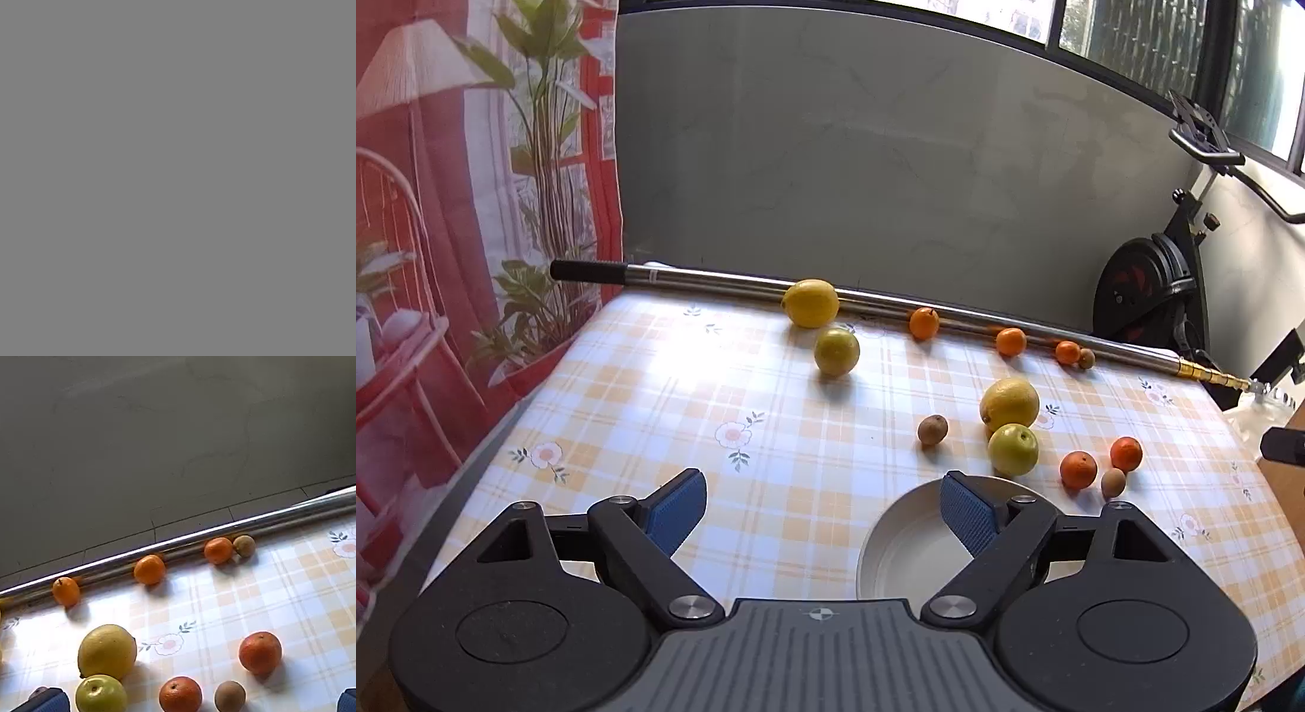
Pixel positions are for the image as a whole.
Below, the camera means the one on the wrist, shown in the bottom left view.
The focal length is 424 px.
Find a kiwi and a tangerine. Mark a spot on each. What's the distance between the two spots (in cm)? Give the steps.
Kiwi: pixel (230, 697), depth: about 33.7 cm
Tangerine: pixel (180, 696), depth: about 34.3 cm
Offset across the image: about 4.1 cm
Depth offset = 34.3 - 33.7 = 0.6 cm
Distance = sqrt(offset across the image^2 + depth offset^2) = sqrt(4.1^2 + 0.6^2) = 4.1 cm
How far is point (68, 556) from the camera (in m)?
1.612
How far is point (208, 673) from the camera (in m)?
0.388
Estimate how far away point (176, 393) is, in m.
1.295
